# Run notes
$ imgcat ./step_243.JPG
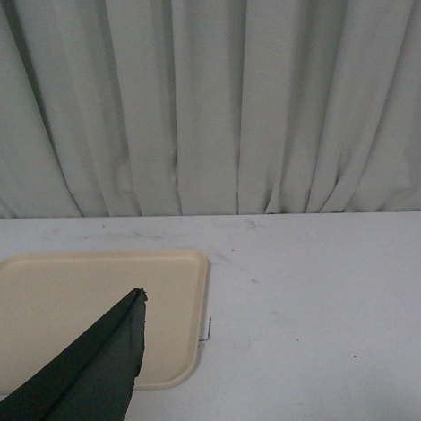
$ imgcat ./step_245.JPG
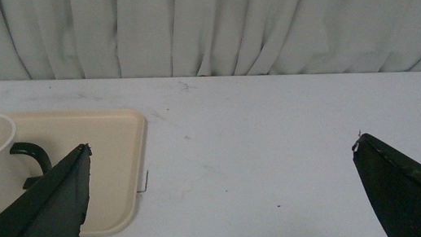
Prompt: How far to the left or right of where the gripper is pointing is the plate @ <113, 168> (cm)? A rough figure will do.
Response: Around 10 cm left.

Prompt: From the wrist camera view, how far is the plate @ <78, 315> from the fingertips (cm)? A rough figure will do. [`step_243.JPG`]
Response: 43 cm from the fingertips.

